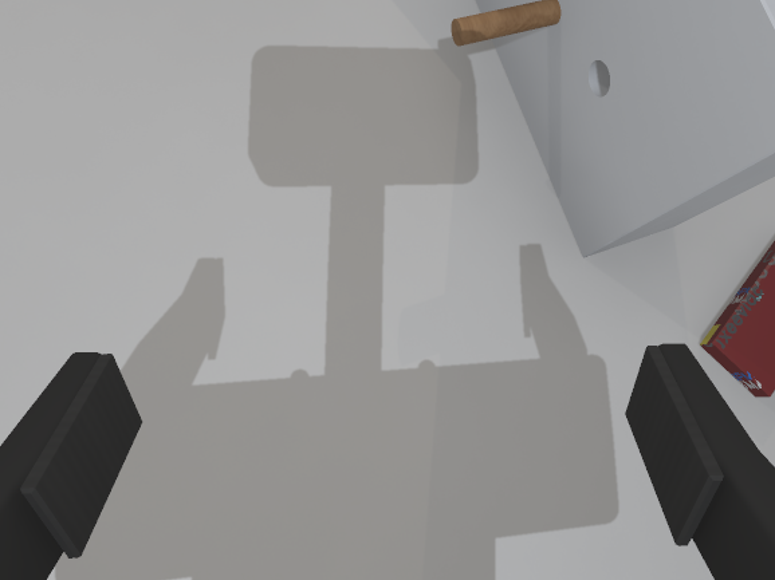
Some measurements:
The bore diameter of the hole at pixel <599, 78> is 10 mm.
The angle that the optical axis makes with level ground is 77 deg.
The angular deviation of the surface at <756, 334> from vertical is 90 deg.
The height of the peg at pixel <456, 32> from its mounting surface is 32 mm.
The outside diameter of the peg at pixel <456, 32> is 7 mm.
